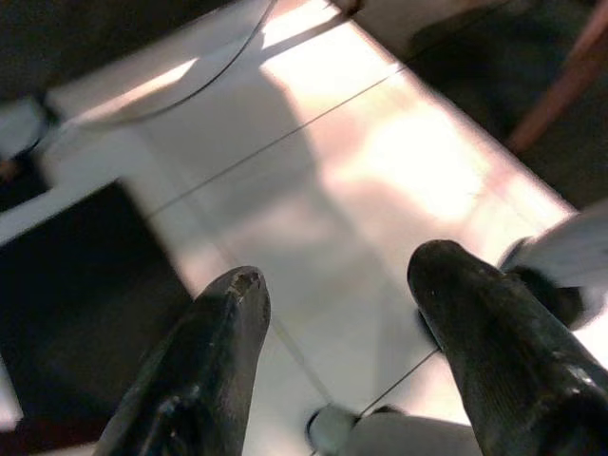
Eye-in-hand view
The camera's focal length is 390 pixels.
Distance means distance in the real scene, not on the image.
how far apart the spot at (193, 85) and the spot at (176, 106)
6.8 cm

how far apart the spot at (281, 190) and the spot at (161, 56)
48.3 cm

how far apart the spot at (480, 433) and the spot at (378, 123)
87.0 cm

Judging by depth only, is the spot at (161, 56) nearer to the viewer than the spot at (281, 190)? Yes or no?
no

